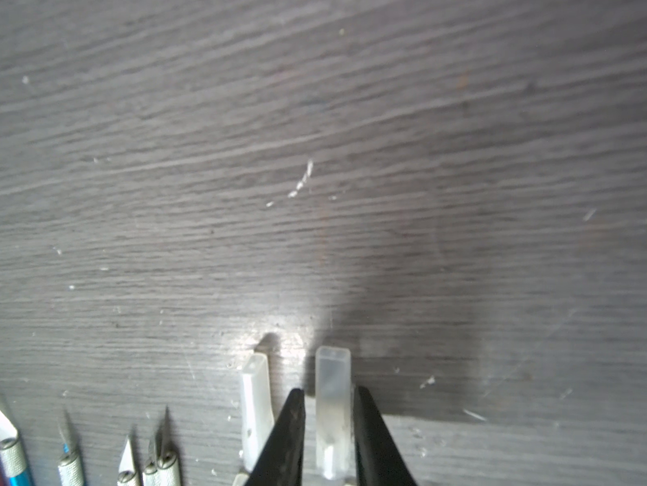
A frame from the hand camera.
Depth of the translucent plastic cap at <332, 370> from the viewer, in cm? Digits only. 9.3
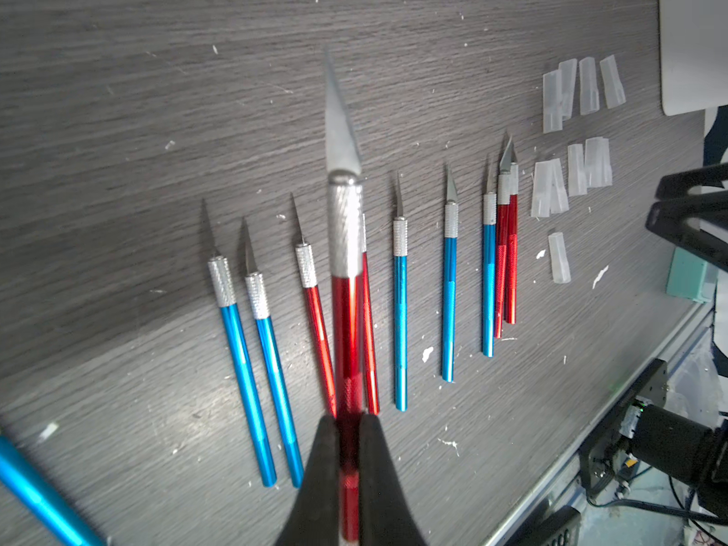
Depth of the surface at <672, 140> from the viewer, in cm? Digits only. 37.5
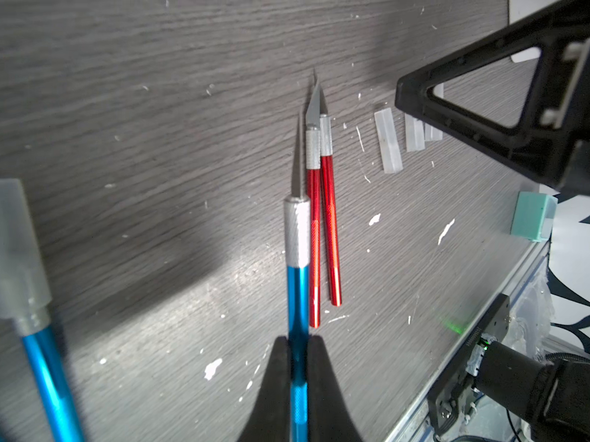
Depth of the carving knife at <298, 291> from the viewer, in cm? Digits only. 8.0
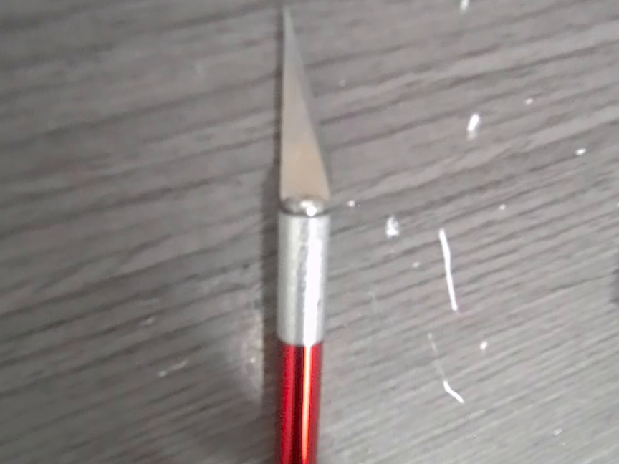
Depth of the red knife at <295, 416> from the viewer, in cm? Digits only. 7.9
